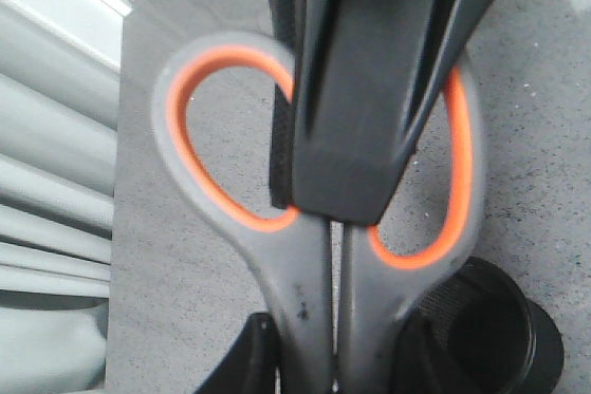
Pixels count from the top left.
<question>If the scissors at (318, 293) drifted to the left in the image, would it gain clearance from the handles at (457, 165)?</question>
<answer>Yes.</answer>
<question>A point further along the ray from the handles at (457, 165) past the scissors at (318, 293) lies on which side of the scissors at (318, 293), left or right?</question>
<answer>Left.</answer>
